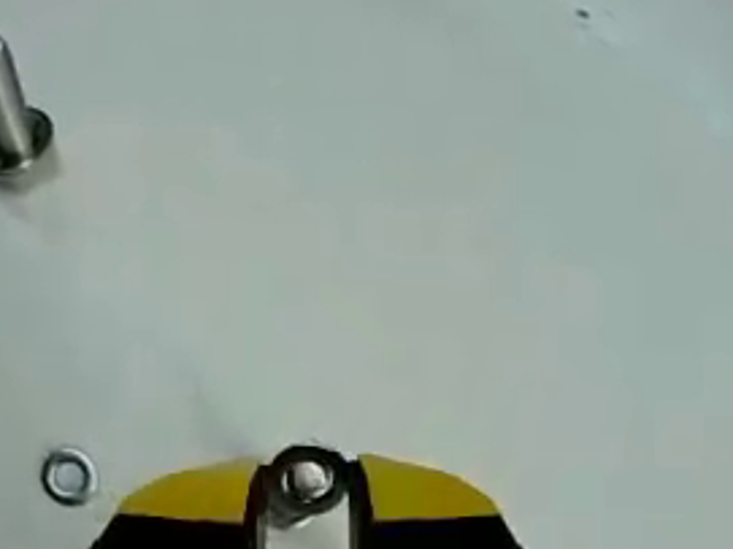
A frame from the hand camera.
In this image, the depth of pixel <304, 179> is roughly 24.0cm.
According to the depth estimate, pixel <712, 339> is 25.0cm from the camera.
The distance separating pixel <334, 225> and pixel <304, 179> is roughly 2.5cm.
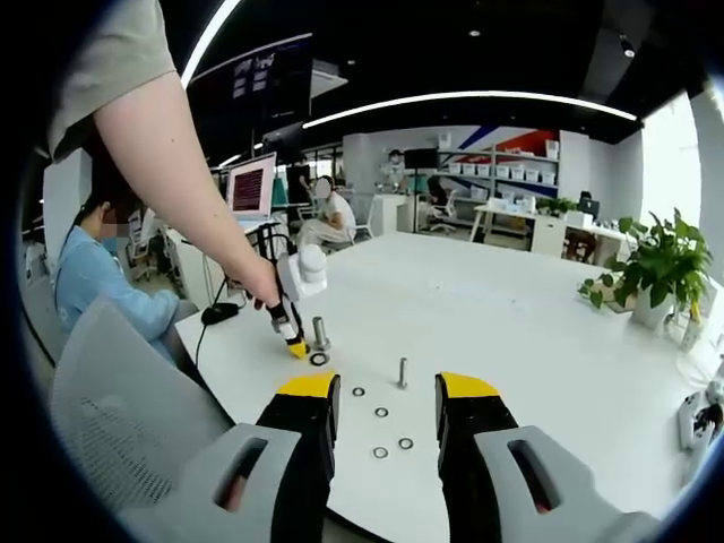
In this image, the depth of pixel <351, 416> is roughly 28.6cm.
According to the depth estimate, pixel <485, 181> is 474.2cm from the camera.
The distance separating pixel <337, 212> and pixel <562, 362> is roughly 229.6cm.
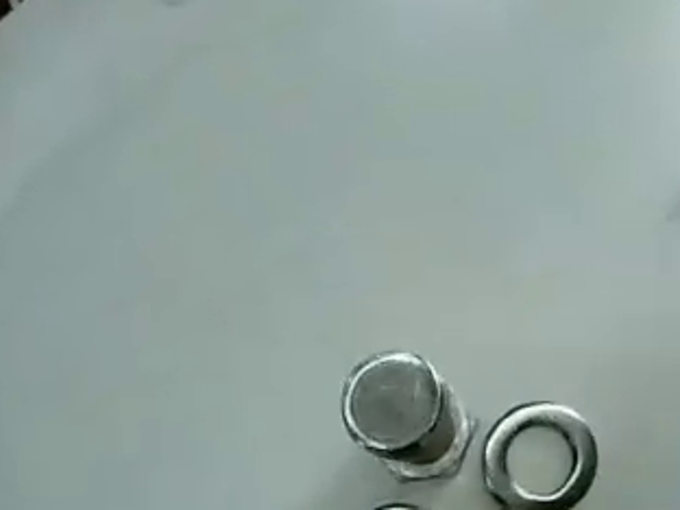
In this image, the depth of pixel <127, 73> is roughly 26.9cm.
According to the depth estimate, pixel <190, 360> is 15.8cm from the camera.
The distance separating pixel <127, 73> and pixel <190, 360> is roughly 21.6cm.
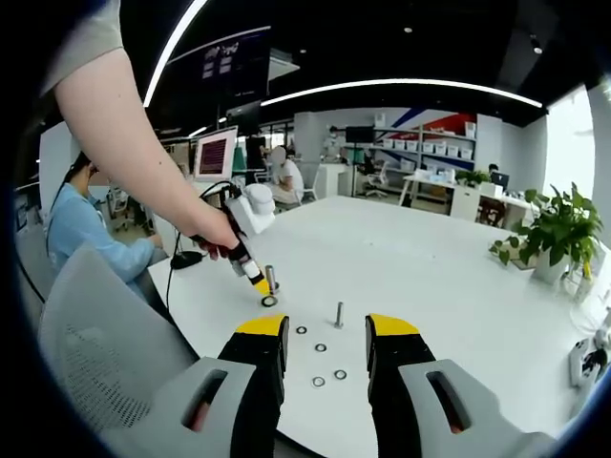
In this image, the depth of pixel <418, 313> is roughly 35.8cm.
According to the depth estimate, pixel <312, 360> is 27.0cm from the camera.
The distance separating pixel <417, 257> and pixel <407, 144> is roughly 515.5cm.
